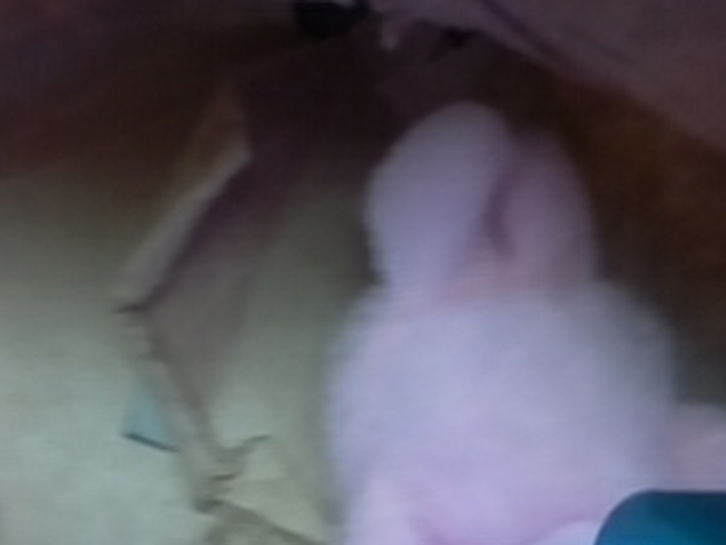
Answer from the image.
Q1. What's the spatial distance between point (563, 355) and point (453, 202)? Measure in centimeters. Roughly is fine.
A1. 2 cm.

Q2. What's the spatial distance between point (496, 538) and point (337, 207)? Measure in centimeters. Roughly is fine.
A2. 6 cm.

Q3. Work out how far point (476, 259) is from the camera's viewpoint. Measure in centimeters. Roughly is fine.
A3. 9 cm.

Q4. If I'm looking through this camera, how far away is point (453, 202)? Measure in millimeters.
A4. 95 mm.

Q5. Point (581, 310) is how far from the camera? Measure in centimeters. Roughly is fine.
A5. 9 cm.

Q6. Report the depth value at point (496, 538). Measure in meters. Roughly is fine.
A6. 0.09 m.

